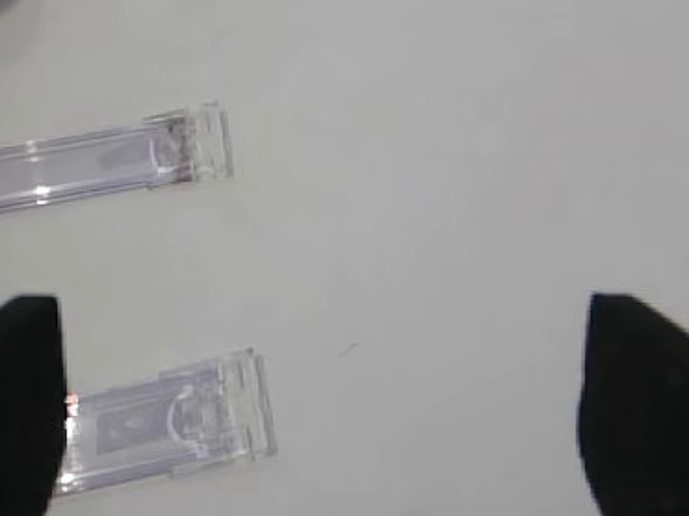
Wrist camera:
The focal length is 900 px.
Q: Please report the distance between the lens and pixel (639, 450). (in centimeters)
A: 10.6 centimeters
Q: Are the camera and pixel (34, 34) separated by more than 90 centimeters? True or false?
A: False
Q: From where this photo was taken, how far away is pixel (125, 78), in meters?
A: 0.428 meters
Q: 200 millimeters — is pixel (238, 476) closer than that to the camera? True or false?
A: False
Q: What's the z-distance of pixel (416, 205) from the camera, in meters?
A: 0.384 meters
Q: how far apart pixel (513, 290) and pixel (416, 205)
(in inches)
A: 2.2 inches
